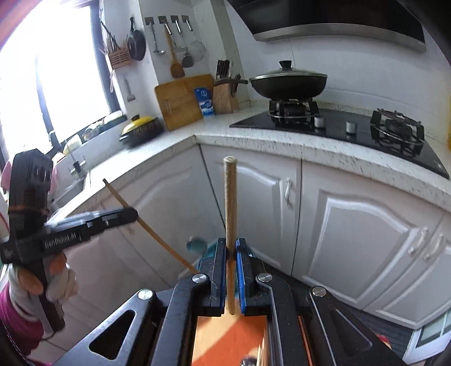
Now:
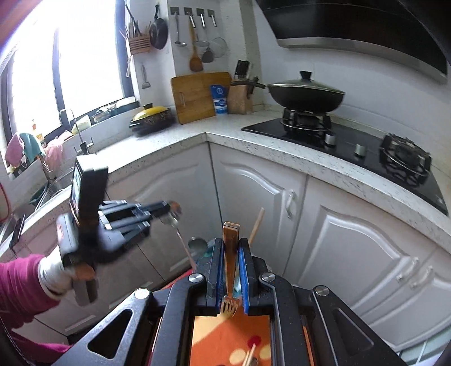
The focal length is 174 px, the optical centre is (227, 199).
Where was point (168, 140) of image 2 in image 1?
[159, 147]
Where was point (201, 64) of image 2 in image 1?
[182, 70]
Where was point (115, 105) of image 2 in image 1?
[103, 122]
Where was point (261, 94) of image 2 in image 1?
[246, 91]
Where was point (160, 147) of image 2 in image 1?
[151, 155]
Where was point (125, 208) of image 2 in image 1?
moved
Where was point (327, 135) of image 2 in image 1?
[315, 118]
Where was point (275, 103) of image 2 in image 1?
[260, 97]
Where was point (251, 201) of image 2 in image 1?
[249, 196]
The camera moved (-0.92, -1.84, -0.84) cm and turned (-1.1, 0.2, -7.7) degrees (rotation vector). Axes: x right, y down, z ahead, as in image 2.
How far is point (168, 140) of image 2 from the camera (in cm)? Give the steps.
Match in image 1: (159, 147)
Lens distortion: too large to triangulate
Depth by eye ≈ 65.3 cm
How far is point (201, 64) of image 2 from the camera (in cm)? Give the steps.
Match in image 1: (182, 70)
Lens distortion: too large to triangulate
Depth by eye ≈ 77.1 cm
